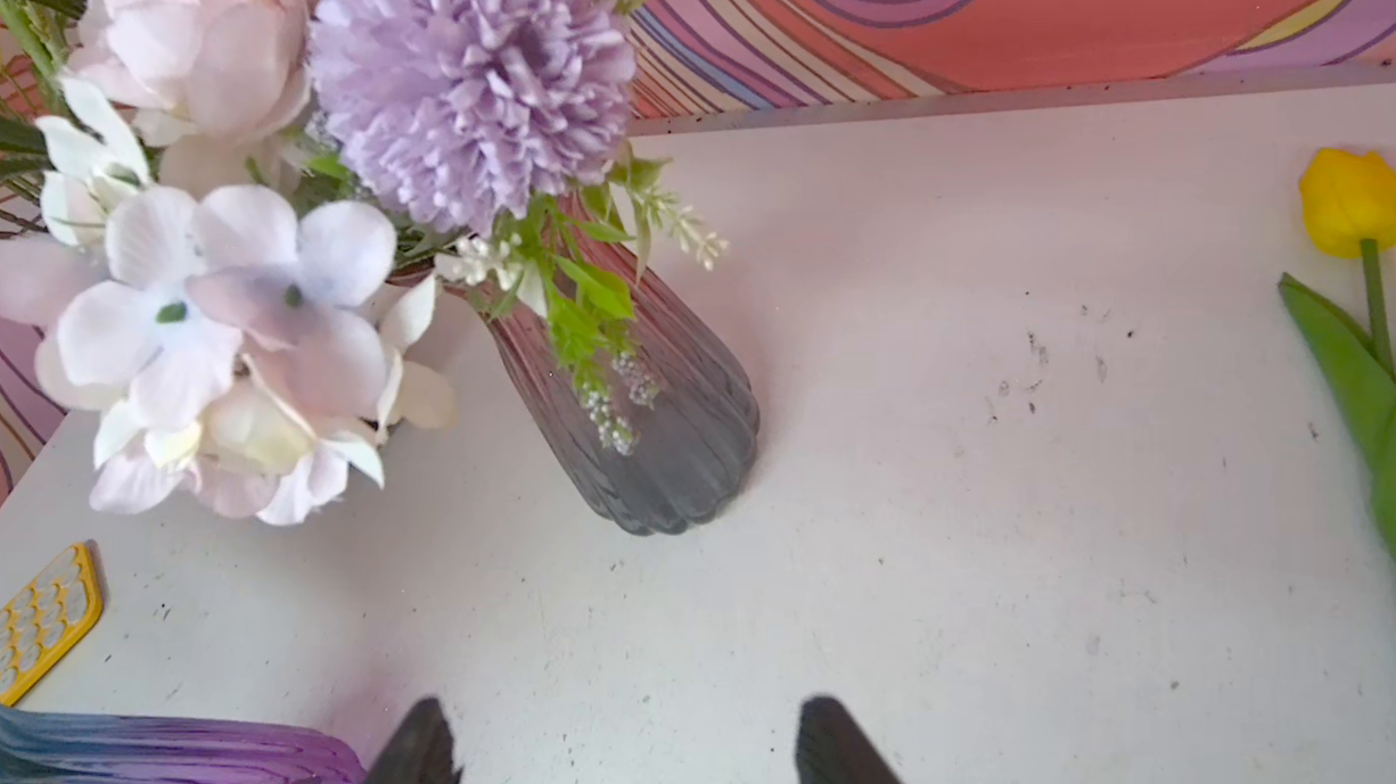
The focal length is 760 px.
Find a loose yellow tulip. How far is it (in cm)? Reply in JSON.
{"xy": [1357, 201], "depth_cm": 32.4}
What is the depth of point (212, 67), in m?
0.152
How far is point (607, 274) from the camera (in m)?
0.171
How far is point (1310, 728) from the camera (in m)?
0.257
